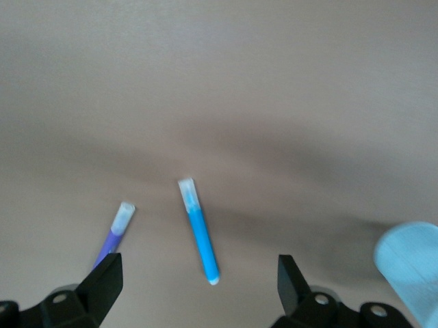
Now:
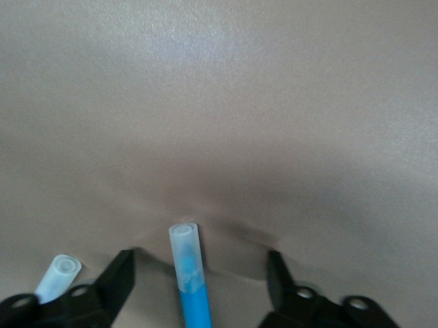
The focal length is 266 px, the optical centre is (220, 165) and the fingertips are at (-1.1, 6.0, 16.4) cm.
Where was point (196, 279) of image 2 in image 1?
[195, 206]
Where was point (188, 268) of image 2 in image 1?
[190, 201]
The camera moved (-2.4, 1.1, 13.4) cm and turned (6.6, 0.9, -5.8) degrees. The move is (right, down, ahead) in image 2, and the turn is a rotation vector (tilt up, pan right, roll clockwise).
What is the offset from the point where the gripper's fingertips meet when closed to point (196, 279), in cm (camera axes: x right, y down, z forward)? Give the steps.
In image 1: (195, 206)
Lens distortion: small
Corrected for the turn = (195, 206) rotated by (-6.6, -0.9, 5.8) degrees = (184, 235)
Disparity in y = 235 − 279 = -44 px
Pixels from centre = 235 − 165 = 70 px
Depth = (focal length × move down − pixels from centre × move ahead) / disparity = (266 × 1.1 − 70 × 13.4) / (-44) = (292.6 − 938) / (-44) = -645.4 / (-44) = 14.7 cm
Right of the camera = (x − centre x) × depth / focal length = (196 − 220) × 14.7 / 266 = -1.3 cm
Down from the camera = (y − centre y) × depth / focal length = (279 − 165) × 14.7 / 266 = 6.3 cm
From the fingertips = (right, down, depth) − fingertips = (-1.3, 6.3, 14.7) − (-1.1, 6.0, 16.4) = (-0.2, 0.3, -1.7) cm
If I closed now, would that point be between the fingertips? yes
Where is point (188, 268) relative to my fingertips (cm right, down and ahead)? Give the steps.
In image 1: (190, 201)
Lens distortion: small
Corrected for the turn = (190, 201) rotated by (-6.6, -0.9, 5.8) degrees = (180, 229)
Disparity in y = 229 − 268 = -39 px
Pixels from centre = 229 − 165 = 64 px
Depth = (focal length × move down − pixels from centre × move ahead) / disparity = (266 × 1.1 − 64 × 13.4) / (-39) = (292.6 − 857.6) / (-39) = -565 / (-39) = 14.5 cm
Right of the camera = (x − centre x) × depth / focal length = (188 − 220) × 14.5 / 266 = -1.7 cm
Down from the camera = (y − centre y) × depth / focal length = (268 − 165) × 14.5 / 266 = 5.6 cm
From the fingertips = (right, down, depth) − fingertips = (-1.7, 5.6, 14.5) − (-1.1, 6.0, 16.4) = (-0.6, -0.4, -1.9) cm
If I closed now, would that point be between the fingertips? yes
